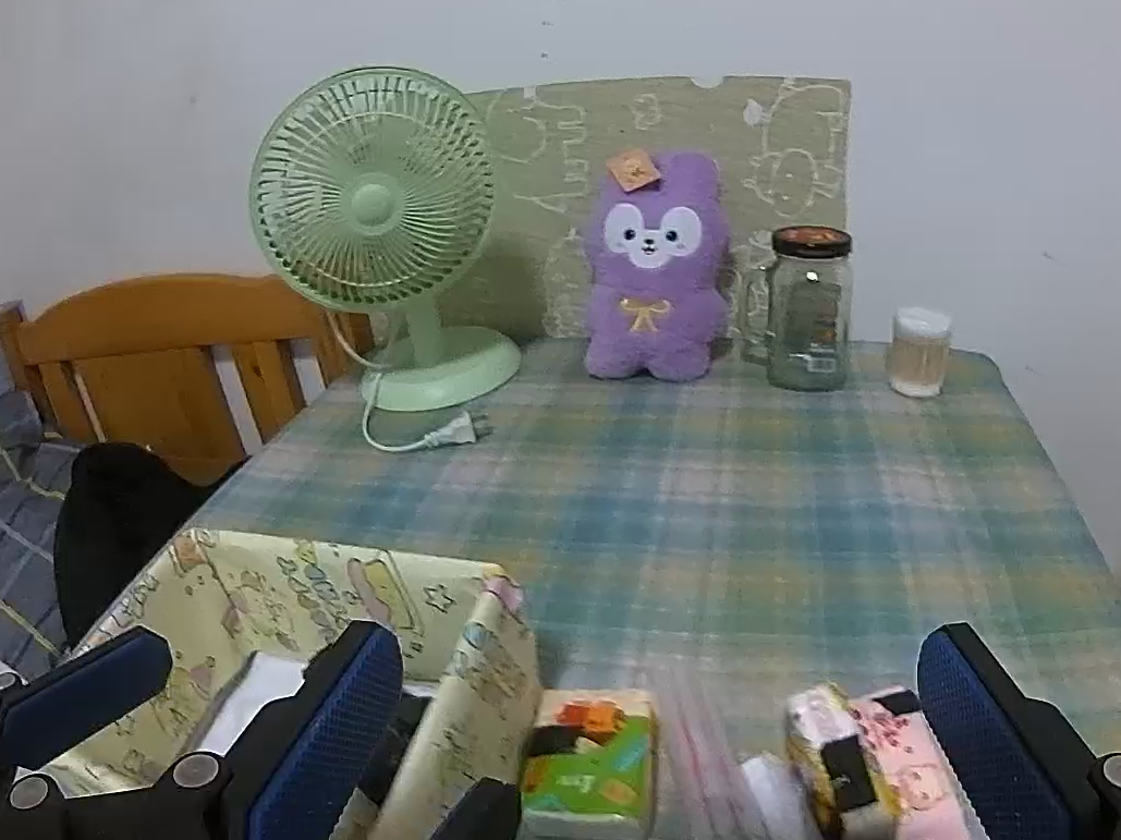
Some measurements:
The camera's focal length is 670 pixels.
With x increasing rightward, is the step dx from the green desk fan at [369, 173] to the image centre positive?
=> yes
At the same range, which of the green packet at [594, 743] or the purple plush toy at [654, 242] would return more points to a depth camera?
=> the purple plush toy
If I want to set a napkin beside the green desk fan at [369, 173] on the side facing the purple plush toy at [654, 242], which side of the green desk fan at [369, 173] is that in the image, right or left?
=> right
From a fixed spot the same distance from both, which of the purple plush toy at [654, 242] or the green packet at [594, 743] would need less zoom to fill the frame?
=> the purple plush toy
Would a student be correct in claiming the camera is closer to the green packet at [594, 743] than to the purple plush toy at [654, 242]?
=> yes
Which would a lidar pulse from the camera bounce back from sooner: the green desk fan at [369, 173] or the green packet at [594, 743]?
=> the green packet
